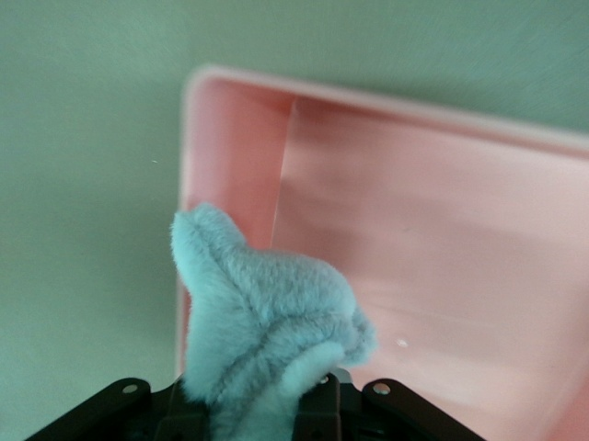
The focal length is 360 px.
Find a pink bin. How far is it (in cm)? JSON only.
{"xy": [451, 213], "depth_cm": 21.7}
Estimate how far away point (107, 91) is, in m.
0.26
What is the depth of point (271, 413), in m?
0.10
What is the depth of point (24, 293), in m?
0.39
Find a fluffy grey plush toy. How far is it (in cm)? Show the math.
Location: (277, 317)
Endpoints: (190, 327), (362, 312)
Size in the image = √((362 - 190)² + (327 - 312)²) = 173 px
True size ≈ 6.1 cm
Depth = focal length × true size / size in the image = 360 × 6.1 / 173 = 12.7 cm
